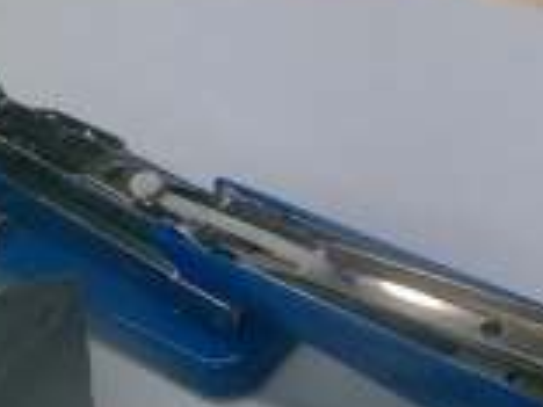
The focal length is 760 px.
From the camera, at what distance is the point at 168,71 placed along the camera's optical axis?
303mm

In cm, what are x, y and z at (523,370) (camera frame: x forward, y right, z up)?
(12.9, 4.5, -3.0)

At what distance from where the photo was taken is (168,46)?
0.321 meters

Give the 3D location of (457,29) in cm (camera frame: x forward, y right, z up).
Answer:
(31.0, 7.7, 7.1)

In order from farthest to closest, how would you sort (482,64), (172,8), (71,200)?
(172,8) > (482,64) > (71,200)

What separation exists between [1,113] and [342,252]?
0.114 m

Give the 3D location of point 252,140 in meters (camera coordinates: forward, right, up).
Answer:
(0.260, -0.006, 0.021)

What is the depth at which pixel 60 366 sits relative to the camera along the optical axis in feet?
0.280

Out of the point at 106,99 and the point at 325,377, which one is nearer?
the point at 325,377

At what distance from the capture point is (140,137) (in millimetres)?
268

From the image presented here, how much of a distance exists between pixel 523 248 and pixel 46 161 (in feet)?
0.429

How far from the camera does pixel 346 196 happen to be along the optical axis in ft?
0.757

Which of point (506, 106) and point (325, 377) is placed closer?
point (325, 377)

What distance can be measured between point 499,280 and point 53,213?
119mm

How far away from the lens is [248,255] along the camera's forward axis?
16.7cm

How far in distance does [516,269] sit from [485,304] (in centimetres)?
6.2

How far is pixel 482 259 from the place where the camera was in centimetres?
20.2

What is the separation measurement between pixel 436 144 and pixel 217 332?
109 millimetres

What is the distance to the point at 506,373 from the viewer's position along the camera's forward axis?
13.0 centimetres

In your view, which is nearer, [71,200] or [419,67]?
[71,200]

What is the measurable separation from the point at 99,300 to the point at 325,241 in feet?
0.205

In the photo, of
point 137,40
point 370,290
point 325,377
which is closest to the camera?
point 370,290

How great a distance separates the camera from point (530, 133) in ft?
0.812
